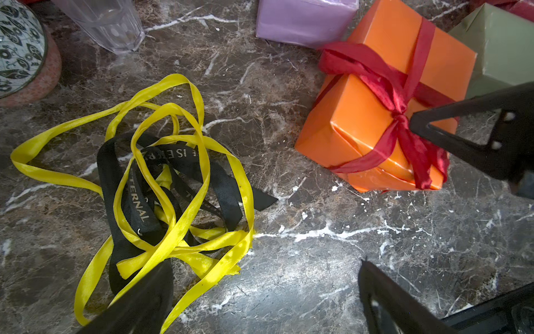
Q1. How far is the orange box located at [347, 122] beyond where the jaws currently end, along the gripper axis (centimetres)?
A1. About 12.2 cm

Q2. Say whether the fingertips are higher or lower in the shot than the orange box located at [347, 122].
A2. Lower

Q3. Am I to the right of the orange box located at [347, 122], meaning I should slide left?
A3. No

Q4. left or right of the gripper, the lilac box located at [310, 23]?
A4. Right

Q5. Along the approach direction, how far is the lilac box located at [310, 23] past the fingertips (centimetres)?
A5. About 26.9 cm

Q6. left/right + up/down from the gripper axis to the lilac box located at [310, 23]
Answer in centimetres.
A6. Right: 6.7 cm / up: 13.9 cm

